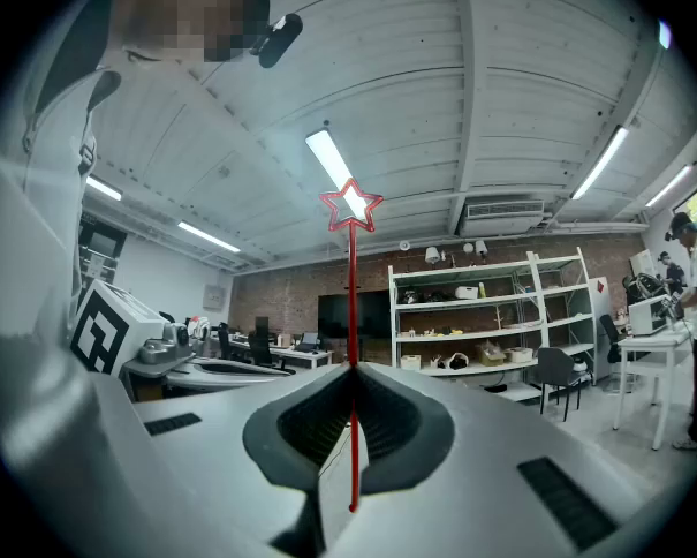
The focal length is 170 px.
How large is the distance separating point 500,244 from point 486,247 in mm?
286

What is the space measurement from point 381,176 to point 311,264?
2442 mm

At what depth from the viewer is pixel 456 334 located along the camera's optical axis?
1.925m

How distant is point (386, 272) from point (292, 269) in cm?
222.1

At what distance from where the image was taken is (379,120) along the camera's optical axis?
1.274 meters

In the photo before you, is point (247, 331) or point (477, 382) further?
point (247, 331)

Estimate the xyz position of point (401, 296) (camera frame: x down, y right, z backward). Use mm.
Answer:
(288, 846, -2698)

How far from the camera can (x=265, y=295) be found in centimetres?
412.2

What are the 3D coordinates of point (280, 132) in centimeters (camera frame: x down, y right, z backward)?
(-147.2, -69.4, -137.2)

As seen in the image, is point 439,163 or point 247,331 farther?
point 247,331

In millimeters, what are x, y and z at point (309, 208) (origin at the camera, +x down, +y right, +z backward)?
(-1117, -622, -2596)

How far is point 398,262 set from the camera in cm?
313.1

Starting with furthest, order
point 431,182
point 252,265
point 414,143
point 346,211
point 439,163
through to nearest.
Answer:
point 252,265, point 346,211, point 431,182, point 439,163, point 414,143

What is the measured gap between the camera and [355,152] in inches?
65.09

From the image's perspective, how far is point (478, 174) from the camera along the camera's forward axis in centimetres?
171.4

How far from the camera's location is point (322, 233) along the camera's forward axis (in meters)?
3.354

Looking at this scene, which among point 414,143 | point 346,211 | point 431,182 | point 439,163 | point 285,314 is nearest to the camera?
point 414,143

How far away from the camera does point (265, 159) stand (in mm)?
1675

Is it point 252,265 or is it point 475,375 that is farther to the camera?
point 252,265

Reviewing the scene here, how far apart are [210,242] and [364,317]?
12.697 ft

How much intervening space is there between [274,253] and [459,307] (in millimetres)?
4211

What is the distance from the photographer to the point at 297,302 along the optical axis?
369.4 centimetres

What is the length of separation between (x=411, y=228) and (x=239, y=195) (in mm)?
3004
